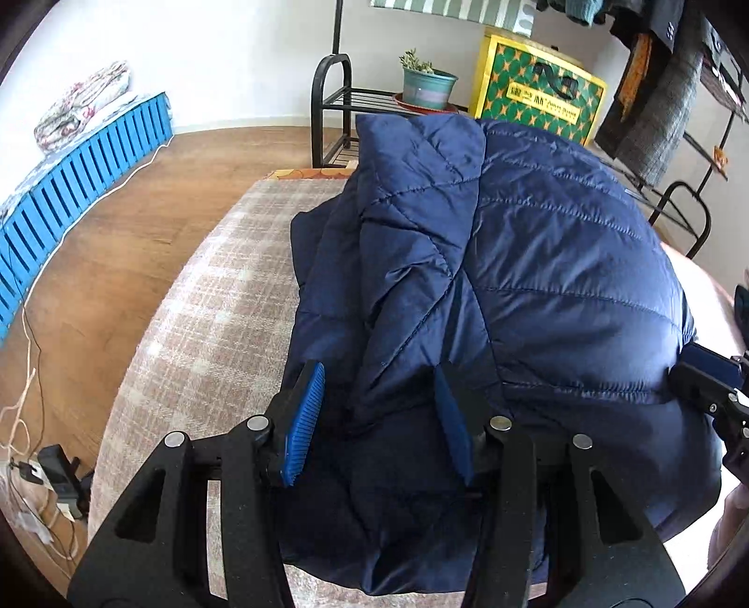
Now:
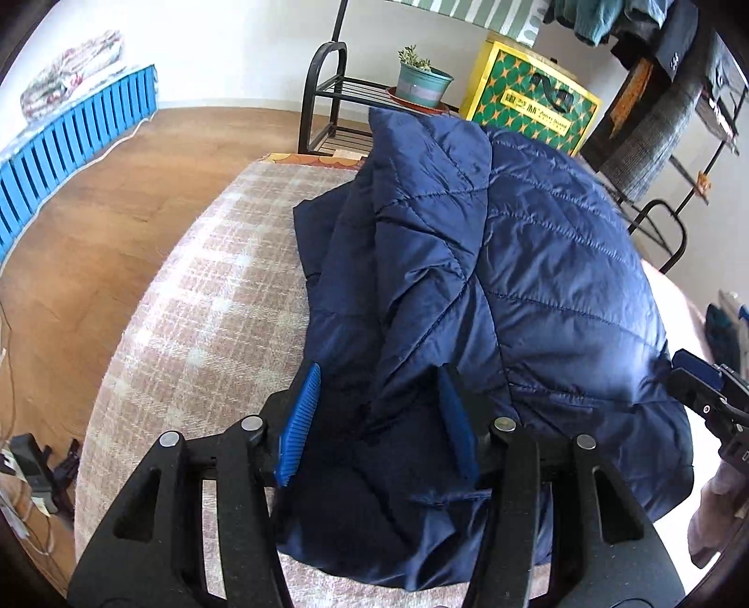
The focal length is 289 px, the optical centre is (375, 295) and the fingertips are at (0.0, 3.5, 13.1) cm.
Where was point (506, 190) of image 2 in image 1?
[500, 177]
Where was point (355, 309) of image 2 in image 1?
[340, 312]
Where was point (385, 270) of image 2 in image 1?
[368, 271]
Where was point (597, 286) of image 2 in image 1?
[607, 265]
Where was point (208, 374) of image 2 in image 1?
[209, 381]
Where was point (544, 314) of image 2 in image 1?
[542, 303]
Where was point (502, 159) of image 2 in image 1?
[496, 148]
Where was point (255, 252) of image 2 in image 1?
[256, 266]
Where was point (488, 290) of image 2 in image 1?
[475, 284]
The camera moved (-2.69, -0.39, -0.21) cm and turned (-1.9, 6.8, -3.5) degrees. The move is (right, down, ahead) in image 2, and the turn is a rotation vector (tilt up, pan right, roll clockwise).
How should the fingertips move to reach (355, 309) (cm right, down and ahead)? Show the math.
Same point in image 1: (340, 312)
Lens distortion: small
Without the rotation = (340, 312) rotated by (1.9, -6.8, 3.5) degrees = (304, 299)
Shift in x = 304 - 355 = -51 px
Pixels from centre = 304 - 375 = -71 px
Depth = (focal length · move right - pixels from centre · move ahead) / shift = (289 · (-2.69) - (-71) · (-0.21)) / (-51) = (-777.41 - 14.91) / (-51) = -792.32 / (-51) = 15.5 cm
Right of the camera = (x - centre x) · depth / focal length = (355 - 375) · 15.5 / 289 = -1.1 cm
Down from the camera = (y - centre y) · depth / focal length = (309 - 295) · 15.5 / 289 = 0.8 cm
Offset = (right, down, depth) - fingertips = (-1.1, 0.8, 15.5) - (0.0, 3.5, 13.1) = (-1.1, -2.7, 2.4) cm
Between the fingers? no
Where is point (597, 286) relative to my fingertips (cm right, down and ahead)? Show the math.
Same point in image 1: (607, 265)
Lens distortion: too large to triangulate
Depth ≈ 14.9 cm
Right of the camera ≈ 14.6 cm
Down from the camera ≈ -0.6 cm
Offset = (right, down, depth) - fingertips = (14.6, -0.6, 14.9) - (0.0, 3.5, 13.1) = (14.6, -4.1, 1.8) cm
Between the fingers? no
